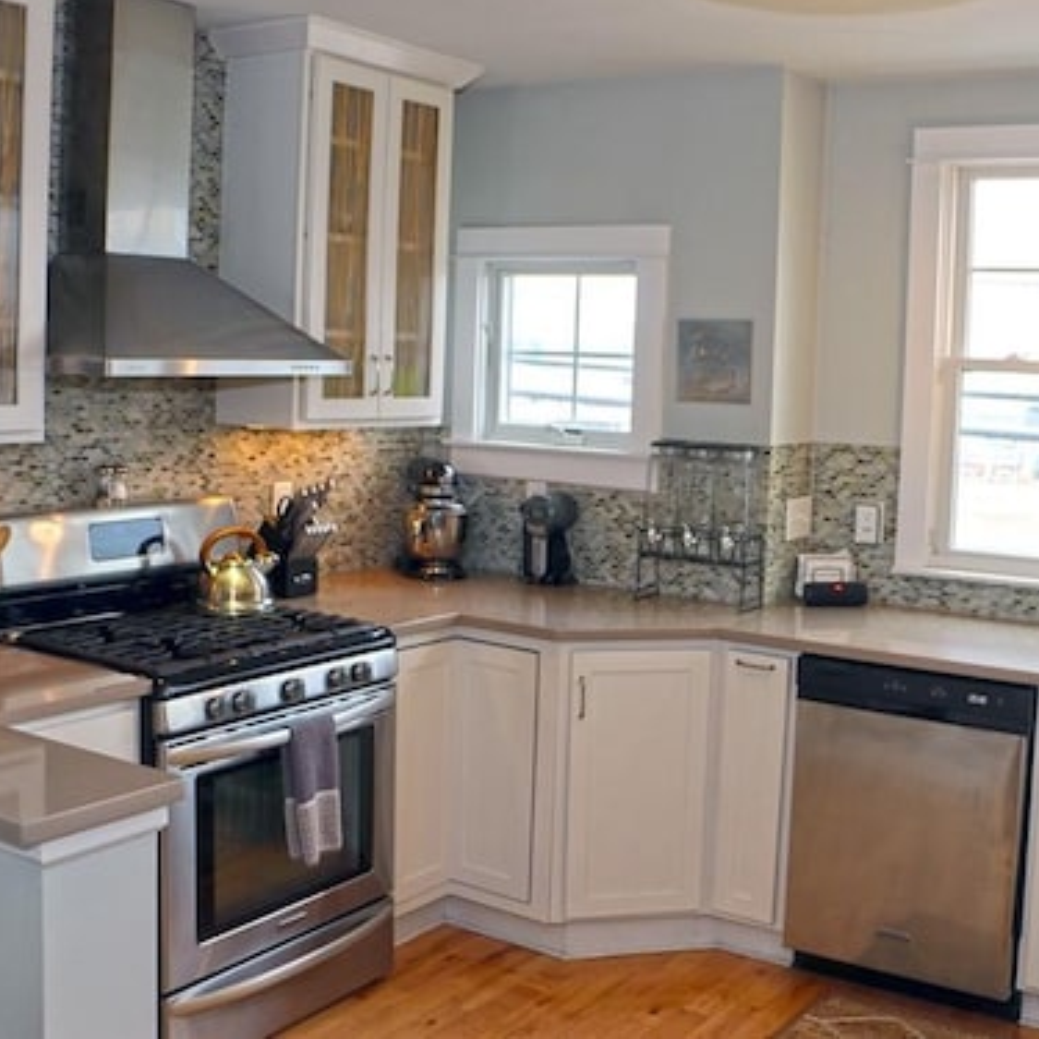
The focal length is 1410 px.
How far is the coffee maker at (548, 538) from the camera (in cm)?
441.4
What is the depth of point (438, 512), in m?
4.46
